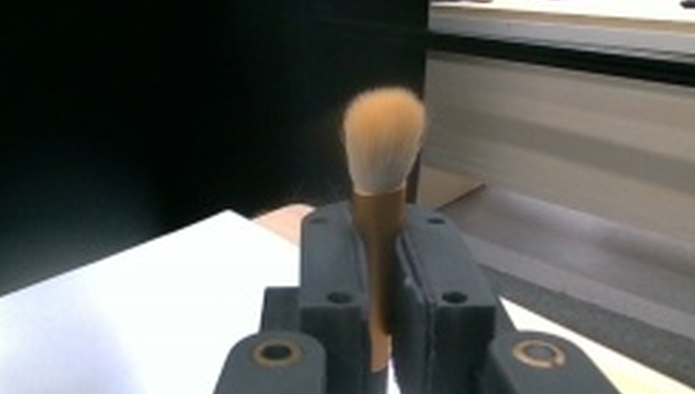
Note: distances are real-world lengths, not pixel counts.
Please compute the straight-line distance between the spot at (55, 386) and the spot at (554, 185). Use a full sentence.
distance from the spot at (55, 386) to the spot at (554, 185) is roughly 1.43 m

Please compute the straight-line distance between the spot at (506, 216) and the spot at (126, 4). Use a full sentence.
distance from the spot at (506, 216) to the spot at (126, 4) is roughly 1.38 m

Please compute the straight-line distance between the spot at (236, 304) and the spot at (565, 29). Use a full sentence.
distance from the spot at (236, 304) to the spot at (565, 29) is roughly 1.15 m

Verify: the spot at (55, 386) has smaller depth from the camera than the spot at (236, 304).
Yes.

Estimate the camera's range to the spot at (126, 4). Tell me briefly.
The depth of the spot at (126, 4) is 1.29 m.

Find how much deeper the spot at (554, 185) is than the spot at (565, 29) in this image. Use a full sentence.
Compared with the spot at (565, 29), the spot at (554, 185) is farther from the lens by 0.24 m.

